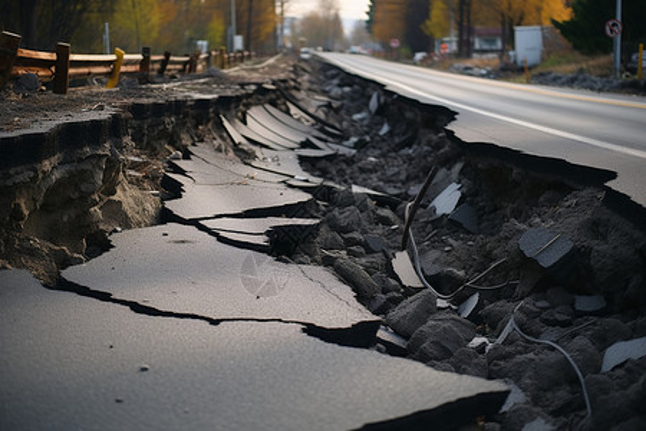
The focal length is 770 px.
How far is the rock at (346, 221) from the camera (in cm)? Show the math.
Edges: (326, 219), (362, 219)
True size ≈ 33.2 cm
Size in the image = 362 - 326 = 36 px
Depth = focal length × true size / size in the image = 770 × 33.2 / 36 = 710.1 cm
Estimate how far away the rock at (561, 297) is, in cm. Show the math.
Edges: (545, 296), (573, 297)
True size ≈ 15.7 cm
Size in the image = √((573 - 545)² + (297 - 296)²) = 28 px
Depth = focal length × true size / size in the image = 770 × 15.7 / 28 = 431.8 cm
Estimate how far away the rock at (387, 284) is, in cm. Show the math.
Edges: (371, 276), (401, 291)
True size ≈ 22.6 cm
Size in the image = √((401 - 371)² + (291 - 276)²) = 34 px
Depth = focal length × true size / size in the image = 770 × 22.6 / 34 = 511.8 cm
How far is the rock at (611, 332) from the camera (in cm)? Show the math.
Edges: (591, 341), (627, 324)
True size ≈ 18.9 cm
Size in the image = √((627 - 591)² + (341 - 324)²) = 40 px
Depth = focal length × true size / size in the image = 770 × 18.9 / 40 = 363.8 cm
